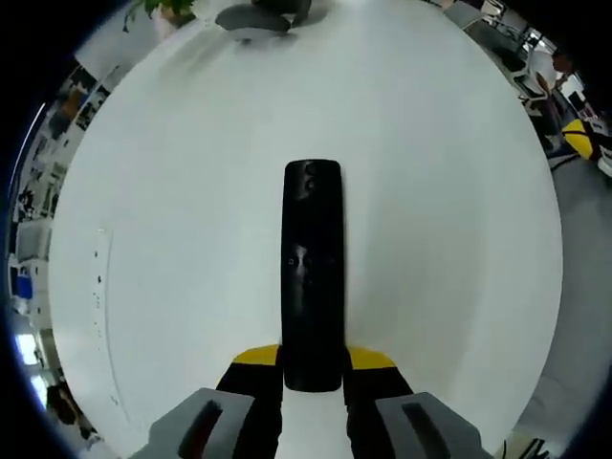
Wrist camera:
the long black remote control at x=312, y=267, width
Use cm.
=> It's about 3.6cm across.
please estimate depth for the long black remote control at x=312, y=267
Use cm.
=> I'd say 11.1cm.
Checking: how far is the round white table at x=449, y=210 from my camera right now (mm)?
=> Maybe 130mm.
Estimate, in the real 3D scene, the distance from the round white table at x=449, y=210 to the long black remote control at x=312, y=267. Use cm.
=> roughly 11.4cm
